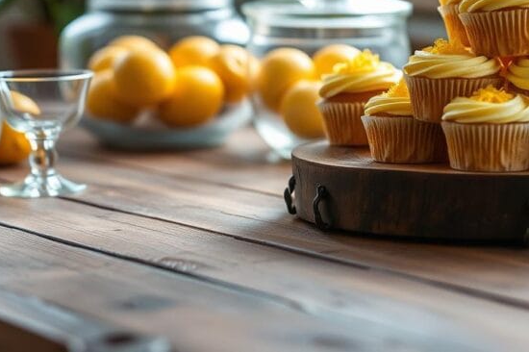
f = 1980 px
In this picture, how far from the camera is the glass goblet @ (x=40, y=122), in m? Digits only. 1.60
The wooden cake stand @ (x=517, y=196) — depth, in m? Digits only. 1.38
